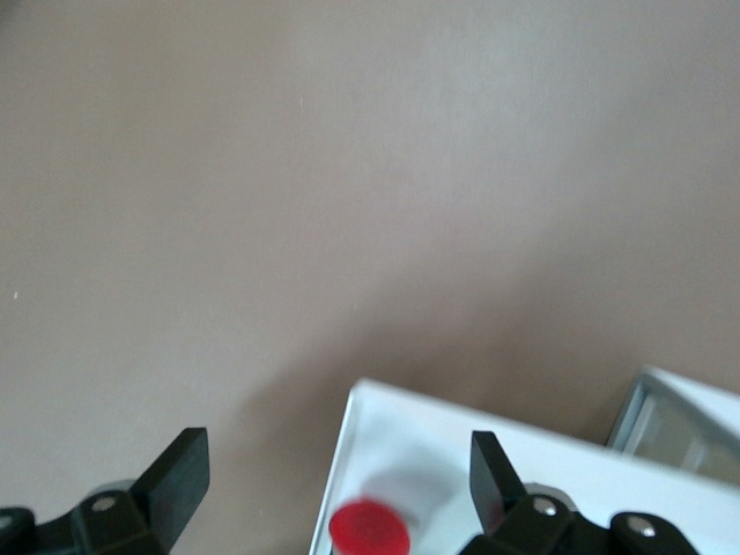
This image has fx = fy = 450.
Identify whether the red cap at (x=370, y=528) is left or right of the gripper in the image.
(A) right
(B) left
A
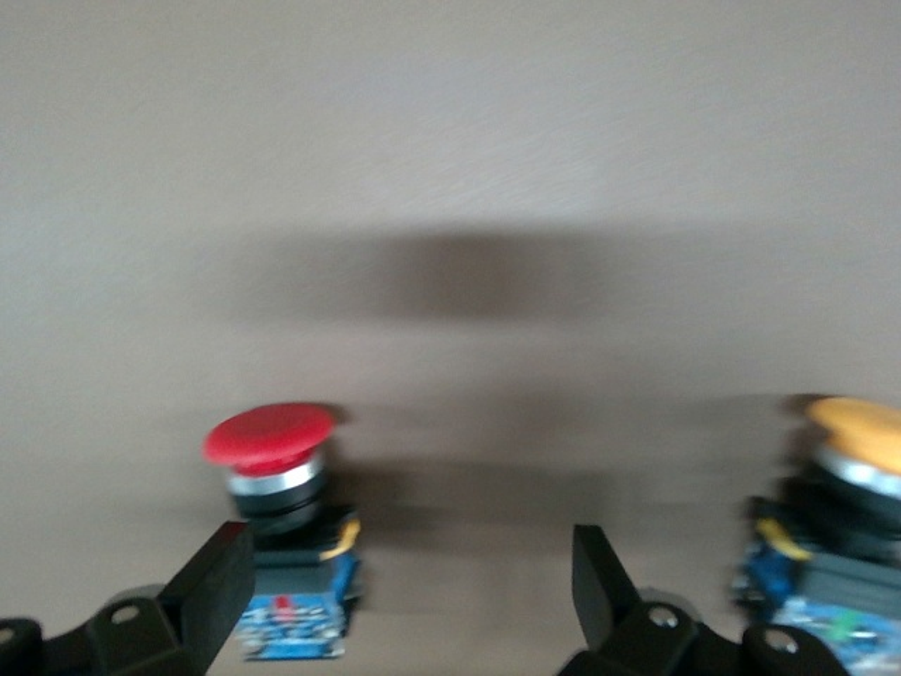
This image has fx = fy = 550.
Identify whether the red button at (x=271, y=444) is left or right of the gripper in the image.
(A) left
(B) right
A
